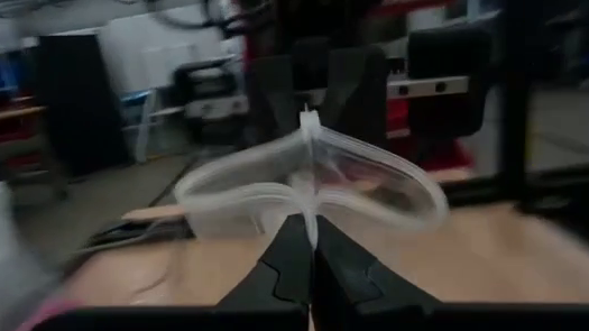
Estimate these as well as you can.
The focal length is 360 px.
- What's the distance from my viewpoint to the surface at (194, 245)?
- Roughly 23.9 inches.
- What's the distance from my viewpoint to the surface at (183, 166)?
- Roughly 167.3 inches.
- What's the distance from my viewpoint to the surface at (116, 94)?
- Roughly 171.6 inches.
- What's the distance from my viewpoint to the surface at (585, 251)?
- Roughly 17.8 inches.
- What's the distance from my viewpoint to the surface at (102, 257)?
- Roughly 23.8 inches.
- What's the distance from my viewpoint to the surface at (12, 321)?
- Roughly 14.4 inches.
